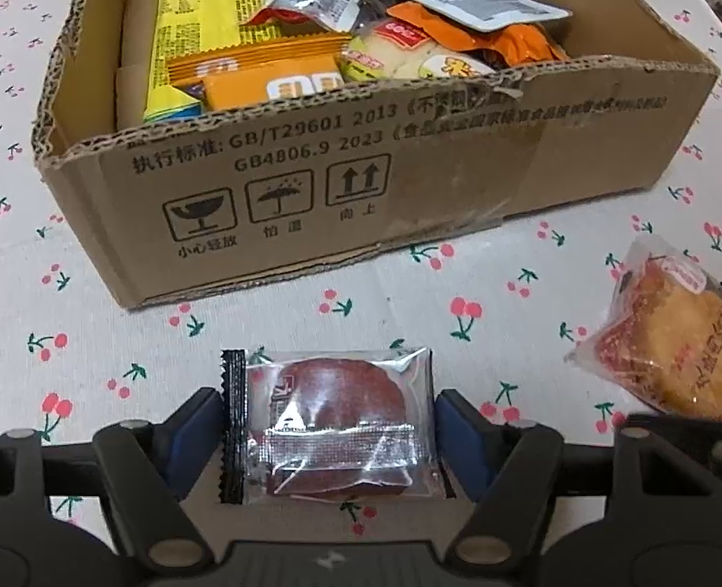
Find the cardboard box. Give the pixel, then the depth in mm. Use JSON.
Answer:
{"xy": [406, 196], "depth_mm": 170}

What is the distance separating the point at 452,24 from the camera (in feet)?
0.725

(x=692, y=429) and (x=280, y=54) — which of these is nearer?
(x=692, y=429)

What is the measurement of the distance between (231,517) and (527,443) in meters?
0.093

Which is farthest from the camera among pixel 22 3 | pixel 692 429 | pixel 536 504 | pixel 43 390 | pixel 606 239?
pixel 22 3

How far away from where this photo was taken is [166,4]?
227mm

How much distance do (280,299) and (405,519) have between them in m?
0.086

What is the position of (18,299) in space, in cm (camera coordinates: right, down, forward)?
(-13.4, 0.3, 17.2)

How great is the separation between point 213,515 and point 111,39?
0.219 metres

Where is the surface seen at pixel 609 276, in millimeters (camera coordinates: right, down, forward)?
(104, -6, 201)

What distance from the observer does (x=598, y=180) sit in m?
0.201

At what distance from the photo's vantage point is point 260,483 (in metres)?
0.133

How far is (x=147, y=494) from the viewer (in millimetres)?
71

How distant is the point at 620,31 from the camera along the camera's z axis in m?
0.213

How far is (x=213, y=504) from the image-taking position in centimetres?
14.3

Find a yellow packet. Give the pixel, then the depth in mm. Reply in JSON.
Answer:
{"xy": [195, 29], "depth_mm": 217}

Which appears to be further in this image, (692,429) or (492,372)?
(492,372)

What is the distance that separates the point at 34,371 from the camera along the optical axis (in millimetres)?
159

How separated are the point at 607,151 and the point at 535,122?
0.165 ft
